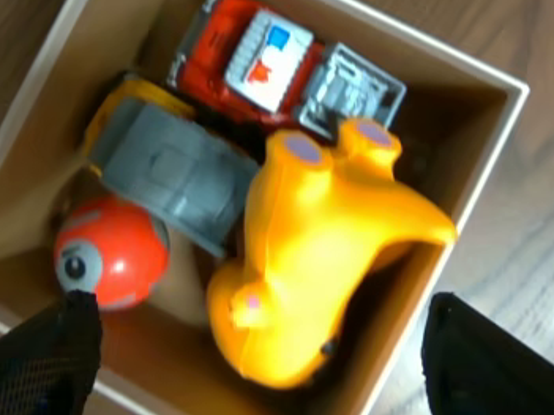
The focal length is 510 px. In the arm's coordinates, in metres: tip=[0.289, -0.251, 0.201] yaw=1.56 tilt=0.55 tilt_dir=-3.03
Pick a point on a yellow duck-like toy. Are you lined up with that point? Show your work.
Yellow duck-like toy: pixel (321, 240)
Where the gripper would land: (269, 253)
Gap right in the image ≈ 0.019 m
Gap up in the image ≈ 0.005 m
Image right, in the arm's axes = (cos(yaw), sin(yaw)) = (cos(1.56), sin(1.56)) = (0.011, 1.000)
Image up, in the arm's axes = (-sin(yaw), cos(yaw)) = (-1.000, 0.011)
Move = gap right · image right + gap up · image up = 0.019 · (0.011, 1.000) + 0.005 · (-1.000, 0.011) = (-0.005, 0.019) m
Target = tip + move = (0.289, -0.251) + (-0.005, 0.019) = (0.284, -0.232) m
Distance to move = √((-0.005)² + 0.019²) = 0.01965 m
Lined up (within 0.02 m)? 0.01965 < 0.02, so yes
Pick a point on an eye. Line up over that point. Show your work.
Eye: pixel (74, 267)
Where the gripper would land: (269, 253)
Gap right in the image ≈ -0.091 m
Gap up in the image ≈ -0.013 m
Image right, in the arm's axes = (cos(yaw), sin(yaw)) = (cos(1.56), sin(1.56)) = (0.011, 1.000)
Image up, in the arm's axes = (-sin(yaw), cos(yaw)) = (-1.000, 0.011)
Move = gap right · image right + gap up · image up = -0.091 · (0.011, 1.000) + (-0.013) · (-1.000, 0.011) = (0.012, -0.091) m
Target = tip + move = (0.289, -0.251) + (0.012, -0.091) = (0.301, -0.342) m
Distance to move = √(0.012² + (-0.091)²) = 0.092 m
Lined up already (within 0.02 m)? 0.092 ≥ 0.02, so no
